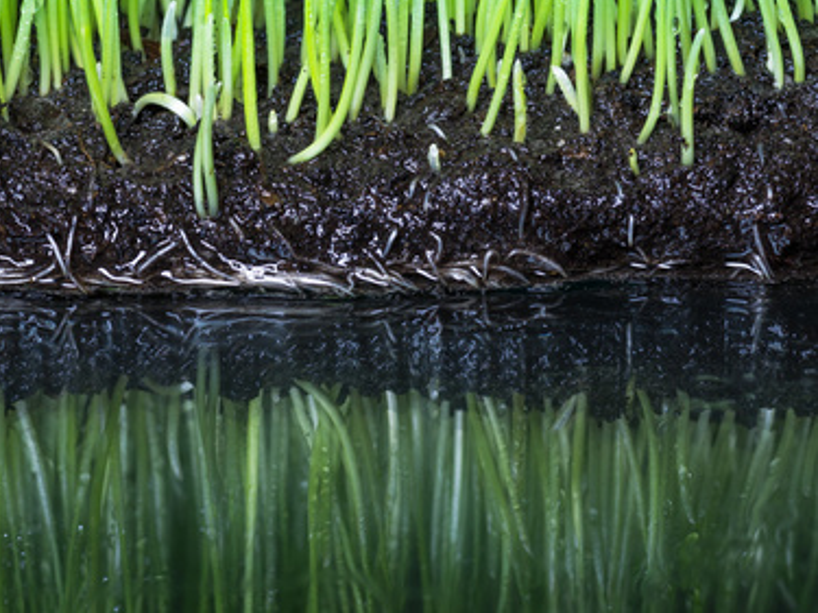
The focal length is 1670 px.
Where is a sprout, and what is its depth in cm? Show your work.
Pixel: (690, 99)
Edge pixels: (686, 164), (701, 29)
Size in pixels = sqrt((701 - 686)^2 + (164 - 29)^2) = 136 px
Physical size: about 2.5 cm
Depth = focal length * physical size / size in pixels = 1670 * 2.5 / 136 = 30.7 cm
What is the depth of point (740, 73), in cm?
32.0
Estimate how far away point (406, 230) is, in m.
0.305
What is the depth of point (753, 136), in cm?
31.1
